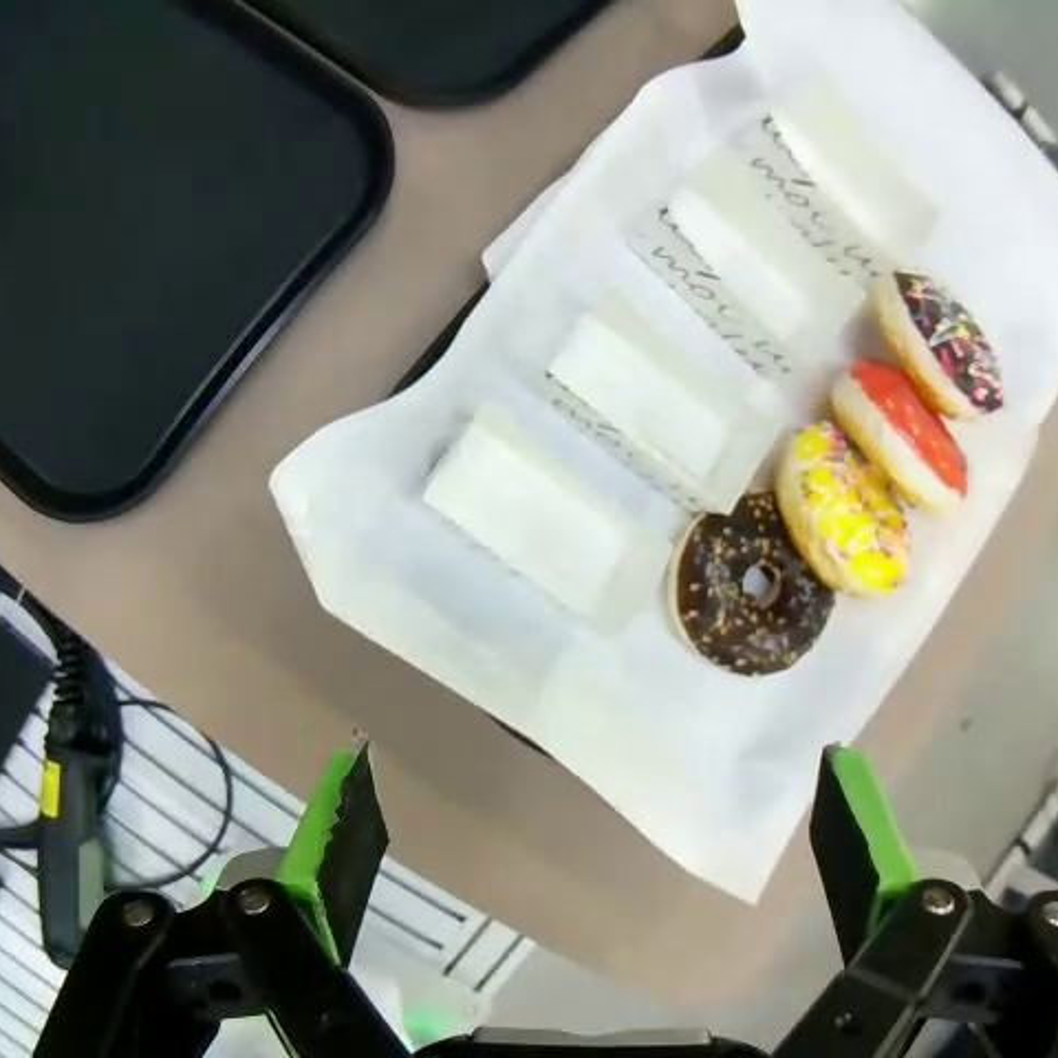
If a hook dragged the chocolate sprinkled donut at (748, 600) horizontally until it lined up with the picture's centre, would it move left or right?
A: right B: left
B

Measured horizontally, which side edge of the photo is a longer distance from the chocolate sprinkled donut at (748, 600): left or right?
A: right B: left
B

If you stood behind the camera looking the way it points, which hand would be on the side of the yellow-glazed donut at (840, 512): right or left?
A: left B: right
B

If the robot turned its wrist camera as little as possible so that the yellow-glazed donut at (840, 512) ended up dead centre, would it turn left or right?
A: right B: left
A

